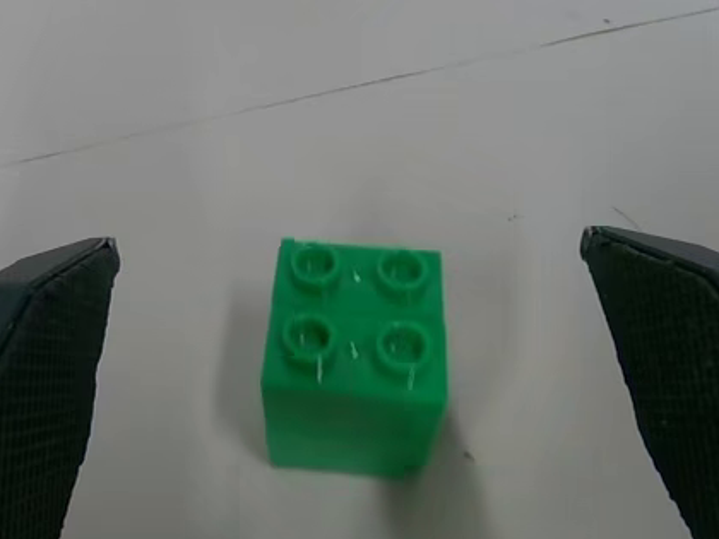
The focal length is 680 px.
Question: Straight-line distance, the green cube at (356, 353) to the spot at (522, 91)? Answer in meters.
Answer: 0.14

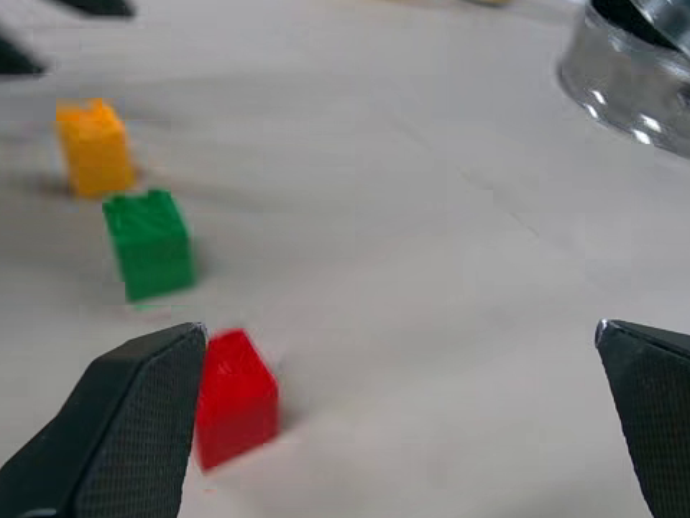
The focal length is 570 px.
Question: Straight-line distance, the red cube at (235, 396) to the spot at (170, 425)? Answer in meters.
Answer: 0.10

